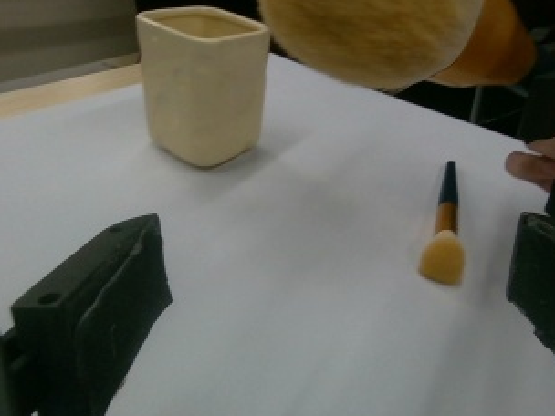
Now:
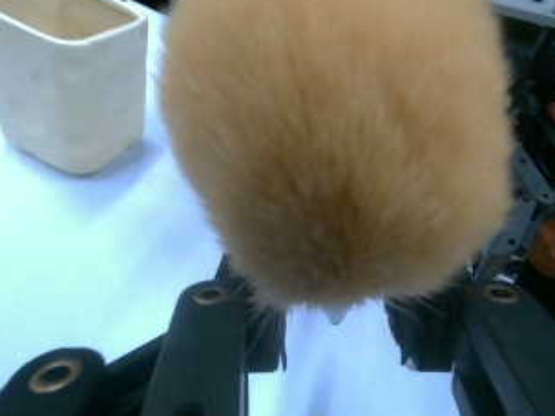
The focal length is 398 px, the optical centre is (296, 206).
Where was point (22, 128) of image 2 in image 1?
[163, 124]
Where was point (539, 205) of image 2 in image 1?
moved
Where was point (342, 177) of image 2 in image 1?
moved
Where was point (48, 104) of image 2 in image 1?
[183, 98]
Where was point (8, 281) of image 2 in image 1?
hidden
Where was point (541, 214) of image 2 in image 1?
moved
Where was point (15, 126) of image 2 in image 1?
[158, 123]
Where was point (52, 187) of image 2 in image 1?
[178, 174]
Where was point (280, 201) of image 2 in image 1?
moved
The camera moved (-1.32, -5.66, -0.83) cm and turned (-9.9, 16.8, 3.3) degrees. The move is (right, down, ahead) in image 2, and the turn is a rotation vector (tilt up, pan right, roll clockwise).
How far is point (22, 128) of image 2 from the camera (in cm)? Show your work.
In image 1: (163, 124)
Lens distortion: small
Corrected for the turn = (163, 124) rotated by (9.9, -16.8, -3.3) degrees = (-7, 41)
Disparity in y = 41 - 128 = -87 px
Pixels from centre = 41 - 206 = -165 px
Depth = (focal length * move down - pixels from centre * move ahead) / disparity = (398 * (-5.66) - (-165) * (-0.83)) / (-87) = (-2252.68 - 136.95) / (-87) = -2389.63 / (-87) = 27.5 cm
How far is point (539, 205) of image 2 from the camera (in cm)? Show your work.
In image 1: it moved, so can't triangulate
Depth: about 17.8 cm
